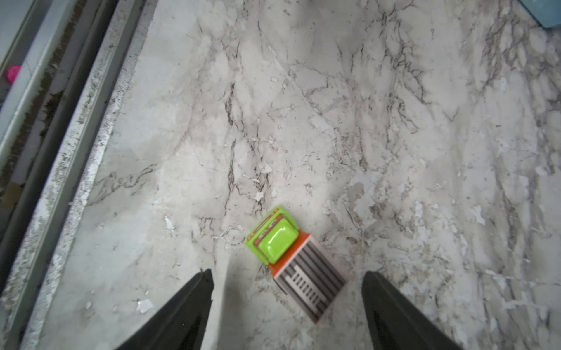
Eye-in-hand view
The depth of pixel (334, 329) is 13 centimeters.
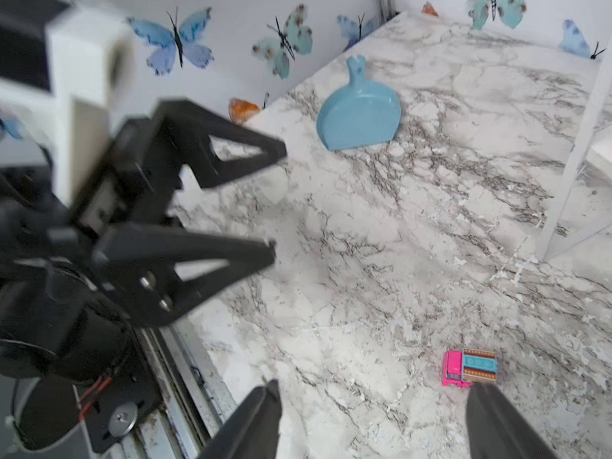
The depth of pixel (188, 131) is 24 centimeters.
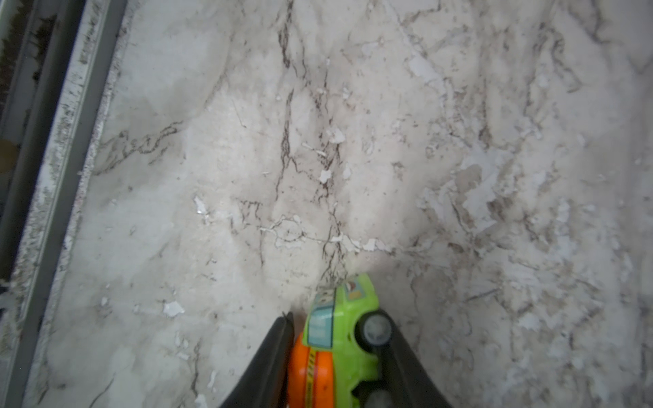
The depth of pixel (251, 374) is 7 centimeters.
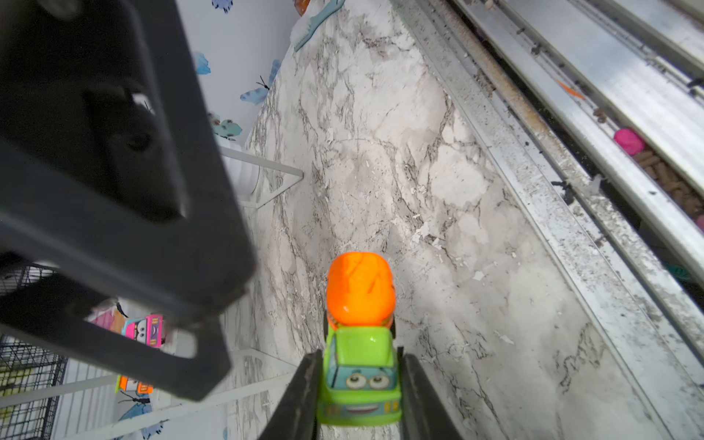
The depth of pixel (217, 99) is 62 centimeters.
